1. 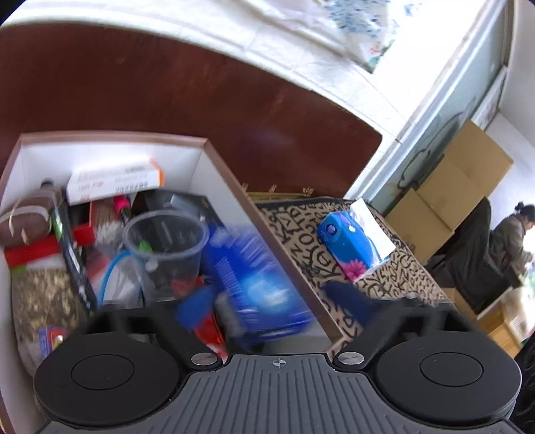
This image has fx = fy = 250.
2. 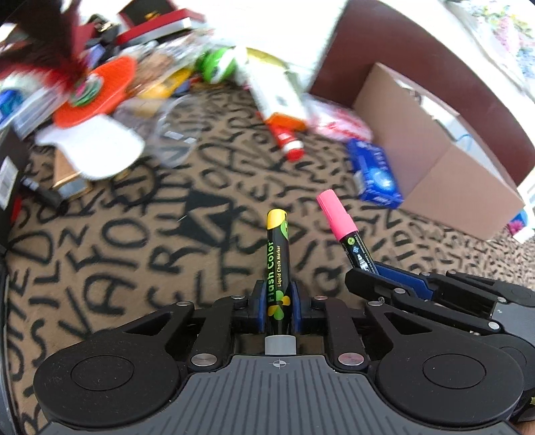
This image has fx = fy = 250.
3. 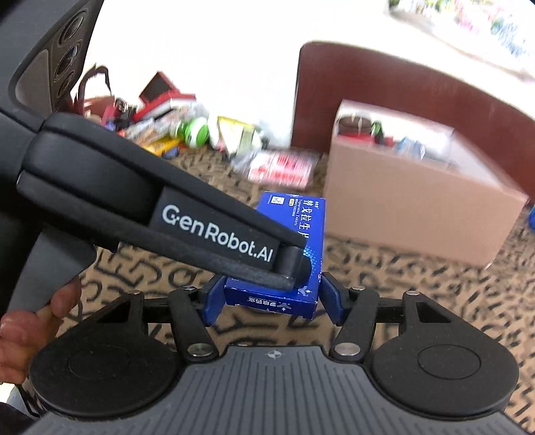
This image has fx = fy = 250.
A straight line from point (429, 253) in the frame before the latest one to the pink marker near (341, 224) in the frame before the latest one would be 0.174 m long.
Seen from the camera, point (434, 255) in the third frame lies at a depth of 0.271 m.
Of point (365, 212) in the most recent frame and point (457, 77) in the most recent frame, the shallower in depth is point (365, 212) in the most recent frame.
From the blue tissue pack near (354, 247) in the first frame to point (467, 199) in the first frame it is 1.051 m.
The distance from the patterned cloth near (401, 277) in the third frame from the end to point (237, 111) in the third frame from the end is 0.552 m.
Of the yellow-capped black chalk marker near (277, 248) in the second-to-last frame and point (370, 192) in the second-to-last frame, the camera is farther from point (370, 192) in the second-to-last frame.
